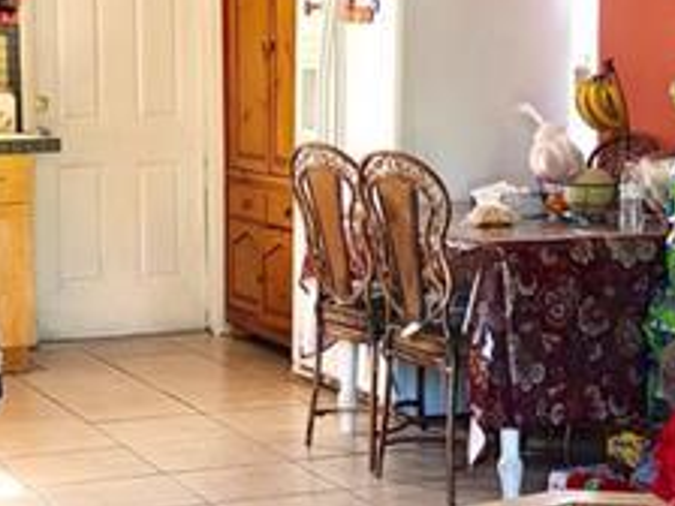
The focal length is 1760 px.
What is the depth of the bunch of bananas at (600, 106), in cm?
576.2
